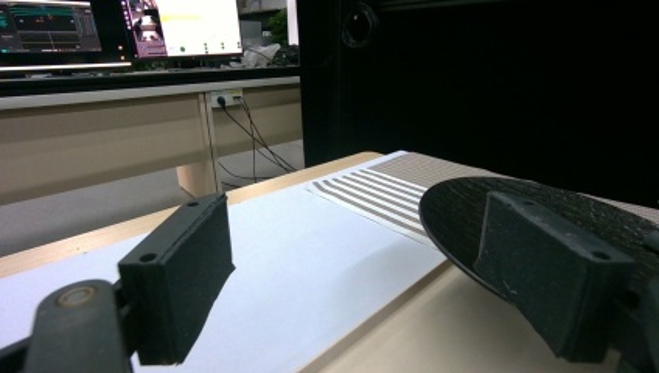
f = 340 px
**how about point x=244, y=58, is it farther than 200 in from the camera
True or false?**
false

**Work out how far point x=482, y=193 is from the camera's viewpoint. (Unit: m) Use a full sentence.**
In camera coordinates, point x=482, y=193 has a depth of 0.333 m.

